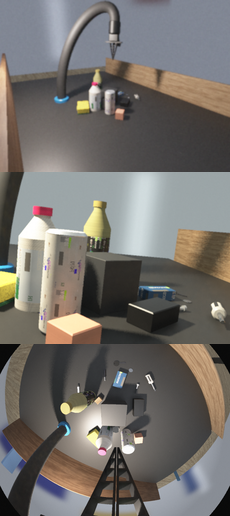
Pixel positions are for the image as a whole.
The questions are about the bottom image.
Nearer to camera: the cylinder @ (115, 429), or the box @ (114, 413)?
the box
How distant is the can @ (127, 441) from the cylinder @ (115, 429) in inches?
3.1 inches
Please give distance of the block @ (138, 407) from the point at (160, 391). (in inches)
5.8 inches
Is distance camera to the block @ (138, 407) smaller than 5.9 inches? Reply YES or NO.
NO
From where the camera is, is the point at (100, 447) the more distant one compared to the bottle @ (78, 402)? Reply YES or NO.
YES
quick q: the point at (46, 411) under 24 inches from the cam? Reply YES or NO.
YES
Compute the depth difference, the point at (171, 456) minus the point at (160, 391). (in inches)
9.1 inches
